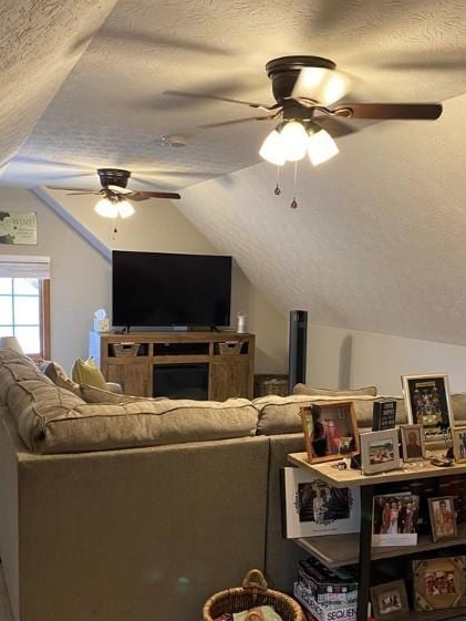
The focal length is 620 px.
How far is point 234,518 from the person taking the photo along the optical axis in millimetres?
2547

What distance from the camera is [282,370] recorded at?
24.9 feet

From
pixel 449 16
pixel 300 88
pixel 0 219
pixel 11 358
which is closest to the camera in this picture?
pixel 449 16

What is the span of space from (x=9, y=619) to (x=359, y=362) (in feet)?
13.9

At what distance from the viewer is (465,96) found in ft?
9.89

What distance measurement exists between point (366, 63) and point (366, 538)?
77.8 inches

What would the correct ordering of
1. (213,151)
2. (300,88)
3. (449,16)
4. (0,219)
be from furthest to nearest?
(0,219), (213,151), (300,88), (449,16)

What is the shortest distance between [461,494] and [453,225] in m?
1.78

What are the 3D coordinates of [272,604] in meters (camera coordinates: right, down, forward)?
(0.16, 1.18, 2.43)

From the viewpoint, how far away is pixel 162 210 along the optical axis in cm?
700

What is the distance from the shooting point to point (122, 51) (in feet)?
8.83

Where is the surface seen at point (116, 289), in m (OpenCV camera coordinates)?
(-1.22, -0.21, 6.61)

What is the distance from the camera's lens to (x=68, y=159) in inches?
197

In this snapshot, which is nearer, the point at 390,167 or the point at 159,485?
the point at 159,485

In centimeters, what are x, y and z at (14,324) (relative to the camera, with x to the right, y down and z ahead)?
(-227, 16, 655)

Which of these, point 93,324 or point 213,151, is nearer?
point 213,151

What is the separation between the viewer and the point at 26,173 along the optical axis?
5.57m

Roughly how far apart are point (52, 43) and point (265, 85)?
1.34 meters

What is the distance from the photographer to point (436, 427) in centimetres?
262

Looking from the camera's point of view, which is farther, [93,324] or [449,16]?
[93,324]

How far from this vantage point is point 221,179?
5.53 m

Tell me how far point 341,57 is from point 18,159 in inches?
122

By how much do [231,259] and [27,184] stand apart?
2270 mm
